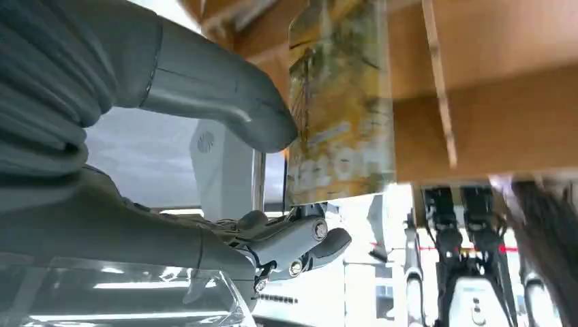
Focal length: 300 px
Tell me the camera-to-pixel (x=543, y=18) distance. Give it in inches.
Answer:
5.8
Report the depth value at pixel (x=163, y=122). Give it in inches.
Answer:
90.0
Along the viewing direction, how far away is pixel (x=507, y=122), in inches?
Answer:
6.9
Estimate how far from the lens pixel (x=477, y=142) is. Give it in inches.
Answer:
7.1
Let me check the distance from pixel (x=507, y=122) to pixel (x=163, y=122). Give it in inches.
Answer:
94.6
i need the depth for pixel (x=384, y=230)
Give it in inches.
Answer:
133.0
